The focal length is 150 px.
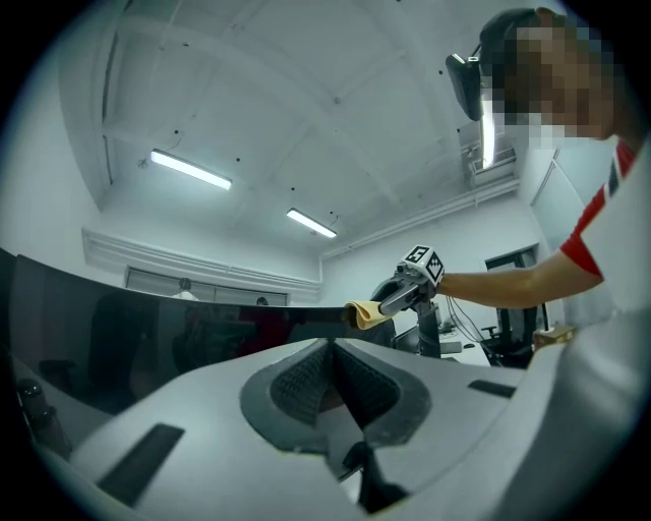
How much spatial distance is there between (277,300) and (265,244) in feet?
4.72

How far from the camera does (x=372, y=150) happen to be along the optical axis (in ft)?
6.73

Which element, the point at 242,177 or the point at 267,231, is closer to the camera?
the point at 242,177

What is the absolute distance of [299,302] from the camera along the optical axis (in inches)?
158.57

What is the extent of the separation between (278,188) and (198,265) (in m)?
2.00

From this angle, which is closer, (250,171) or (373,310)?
(373,310)

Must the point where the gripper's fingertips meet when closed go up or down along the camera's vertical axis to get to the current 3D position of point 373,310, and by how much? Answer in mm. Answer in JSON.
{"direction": "down", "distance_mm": 42}

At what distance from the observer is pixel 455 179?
2417mm

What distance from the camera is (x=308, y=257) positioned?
14.506ft

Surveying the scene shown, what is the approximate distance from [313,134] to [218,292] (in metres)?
3.40

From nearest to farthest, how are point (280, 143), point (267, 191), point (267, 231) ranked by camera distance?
point (280, 143), point (267, 191), point (267, 231)

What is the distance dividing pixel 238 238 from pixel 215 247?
0.56 m

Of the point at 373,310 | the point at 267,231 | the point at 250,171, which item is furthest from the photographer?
the point at 267,231

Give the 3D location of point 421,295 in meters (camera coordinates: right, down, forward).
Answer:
(0.217, 0.078, 0.317)

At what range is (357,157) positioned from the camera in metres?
2.16

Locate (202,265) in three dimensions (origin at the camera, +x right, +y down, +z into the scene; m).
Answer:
(-2.172, 0.054, 2.253)

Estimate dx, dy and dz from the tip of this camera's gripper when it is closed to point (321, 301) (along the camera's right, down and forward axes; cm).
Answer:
(-16.4, 108.2, 418.4)

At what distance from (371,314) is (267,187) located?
3.01m

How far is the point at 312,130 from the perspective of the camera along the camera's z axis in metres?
1.76

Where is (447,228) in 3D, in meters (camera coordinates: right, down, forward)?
(2.422, -0.682, 2.618)

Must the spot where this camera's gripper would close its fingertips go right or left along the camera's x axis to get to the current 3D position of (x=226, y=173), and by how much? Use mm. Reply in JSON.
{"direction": "left", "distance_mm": 1747}

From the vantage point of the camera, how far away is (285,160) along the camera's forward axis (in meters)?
2.15

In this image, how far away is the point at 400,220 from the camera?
329.9 centimetres

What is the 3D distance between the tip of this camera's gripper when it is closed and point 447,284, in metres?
0.33

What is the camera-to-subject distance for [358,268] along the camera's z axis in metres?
3.77

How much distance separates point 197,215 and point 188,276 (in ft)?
4.14
